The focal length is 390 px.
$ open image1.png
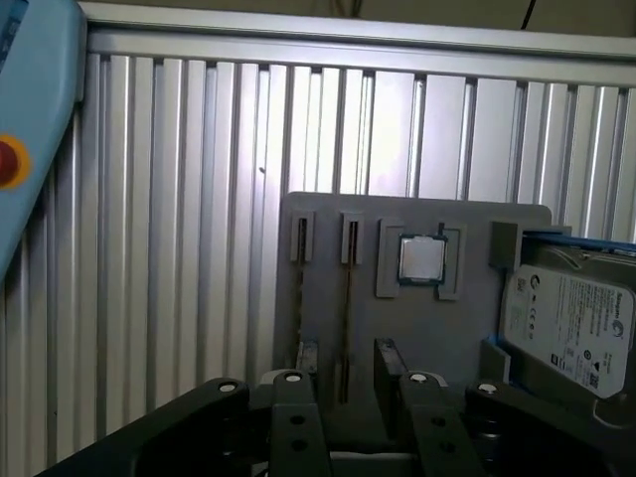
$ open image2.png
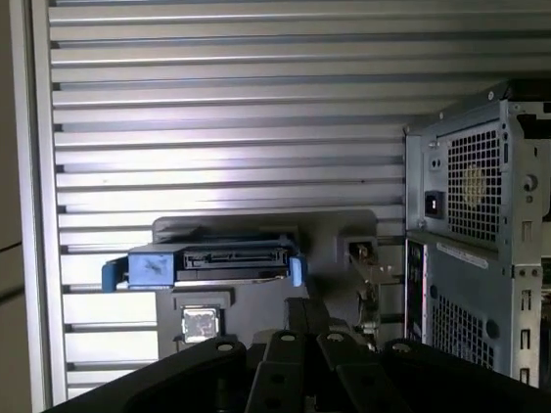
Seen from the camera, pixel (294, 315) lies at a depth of 0.15 m.
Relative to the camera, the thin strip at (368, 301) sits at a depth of 0.32 m.
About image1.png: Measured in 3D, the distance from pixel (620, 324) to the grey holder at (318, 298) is 0.18 m.
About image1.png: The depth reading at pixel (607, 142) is 0.30 m.
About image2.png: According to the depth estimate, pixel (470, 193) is 0.28 m from the camera.
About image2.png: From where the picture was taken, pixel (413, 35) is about 0.37 m away.
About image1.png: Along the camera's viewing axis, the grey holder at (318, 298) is 0.30 m out.
